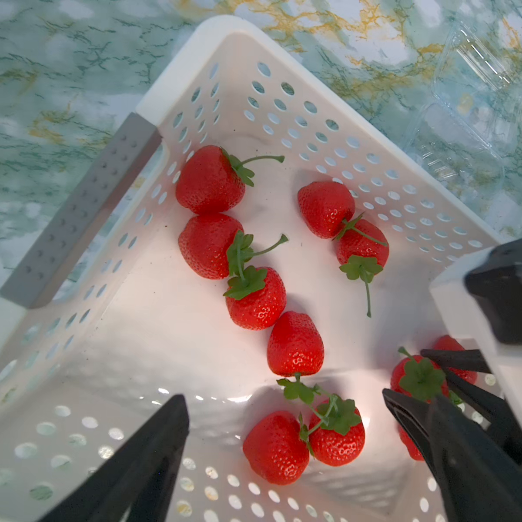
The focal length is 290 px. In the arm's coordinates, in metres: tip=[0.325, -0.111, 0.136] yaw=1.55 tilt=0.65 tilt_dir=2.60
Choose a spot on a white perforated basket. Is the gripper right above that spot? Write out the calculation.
White perforated basket: pixel (160, 94)
Going straight down, the gripper lands at: (241, 334)
Error right in the image ≈ -0.049 m
Error up in the image ≈ 0.114 m
Image right, in the arm's axes = (cos(yaw), sin(yaw)) = (cos(1.55), sin(1.55)) = (0.021, 1.000)
Image up, in the arm's axes = (-sin(yaw), cos(yaw)) = (-1.000, 0.021)
Move = error right × image right + error up × image up = -0.049 × (0.021, 1.000) + 0.114 × (-1.000, 0.021) = (-0.115, -0.047) m
Goal = tip + move = (0.325, -0.111) + (-0.115, -0.047) = (0.210, -0.158) m
Distance to move = √((-0.115)² + (-0.047)²) = 0.124 m
Lined up (within 0.02 m)? 0.124 ≥ 0.02, so no
